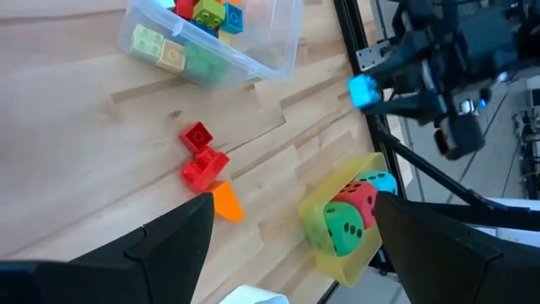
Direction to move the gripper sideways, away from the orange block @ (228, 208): right.
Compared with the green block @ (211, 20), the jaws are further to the right in the image.
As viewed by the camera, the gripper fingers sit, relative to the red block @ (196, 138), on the right.
